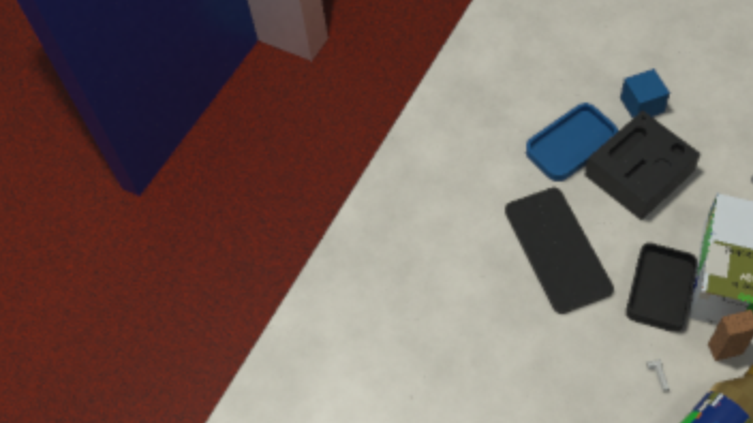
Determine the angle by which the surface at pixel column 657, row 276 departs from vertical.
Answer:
90 degrees
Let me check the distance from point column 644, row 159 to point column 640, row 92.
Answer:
98 millimeters
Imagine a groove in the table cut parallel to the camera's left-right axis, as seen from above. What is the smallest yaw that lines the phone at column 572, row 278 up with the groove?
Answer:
70 degrees
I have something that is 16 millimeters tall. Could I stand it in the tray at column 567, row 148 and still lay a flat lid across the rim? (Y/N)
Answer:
N
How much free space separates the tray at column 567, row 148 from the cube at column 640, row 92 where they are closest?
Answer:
30 millimeters
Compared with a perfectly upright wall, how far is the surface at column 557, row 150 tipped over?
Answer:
89 degrees
